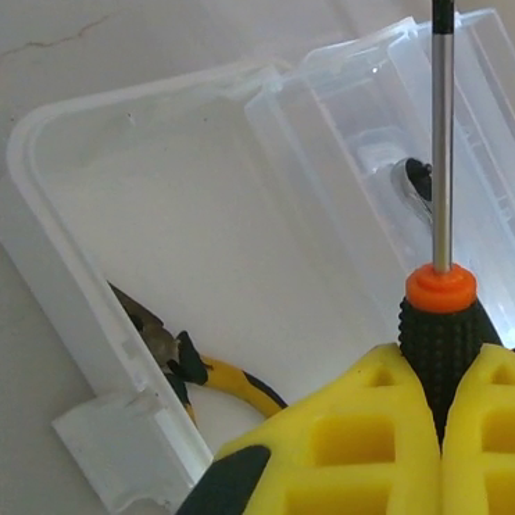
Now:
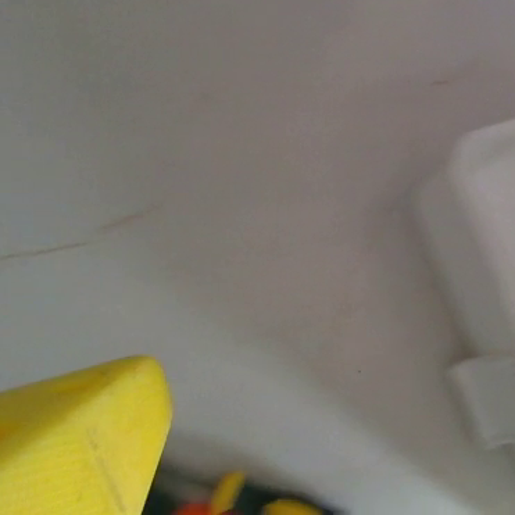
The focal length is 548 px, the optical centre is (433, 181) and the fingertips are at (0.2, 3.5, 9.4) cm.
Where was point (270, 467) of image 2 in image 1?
out of view
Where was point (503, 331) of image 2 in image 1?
[112, 361]
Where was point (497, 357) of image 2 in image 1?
[111, 397]
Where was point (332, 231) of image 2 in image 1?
out of view
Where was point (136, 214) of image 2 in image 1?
out of view
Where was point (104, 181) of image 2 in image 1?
out of view
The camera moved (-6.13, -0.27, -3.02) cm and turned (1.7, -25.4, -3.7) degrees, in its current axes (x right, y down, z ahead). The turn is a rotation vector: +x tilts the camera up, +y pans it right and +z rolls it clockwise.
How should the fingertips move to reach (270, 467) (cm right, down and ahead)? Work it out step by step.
Same point in image 1: out of view, so can't triangulate
Depth: about 25.2 cm
Right of the camera: about -7.6 cm
Down from the camera: about 13.3 cm
Offset = (right, down, depth) - fingertips = (-7.6, 13.3, 25.2) - (0.2, 3.5, 9.4) = (-7.8, 9.8, 15.8) cm
Is that point where the fingertips would close? no
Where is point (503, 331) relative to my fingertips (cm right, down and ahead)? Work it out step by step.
Same point in image 1: (112, 361)
Lens distortion: small
With the camera's turn undone = (112, 361) rotated by (-1.7, 25.4, 3.7) degrees = (374, 342)
Parallax in x = 374 - 503 = -129 px
Pixels from centre = 374 - 433 = -59 px
Depth = (focal length * move right - pixels from centre * move ahead) / parallax = (548 * (-6.13) - (-59) * (-3.02)) / (-129) = (-3359.24 - 178.18) / (-129) = -3537.42 / (-129) = 27.4 cm
Right of the camera = (x - centre x) * depth / focal length = (503 - 433) * 27.4 / 548 = 3.5 cm
Down from the camera = (y - centre y) * depth / focal length = (331 - 181) * 27.4 / 548 = 7.5 cm
Offset = (right, down, depth) - fingertips = (3.5, 7.5, 27.4) - (0.2, 3.5, 9.4) = (3.3, 4.0, 18.0) cm
Is that point where the fingertips would close? no
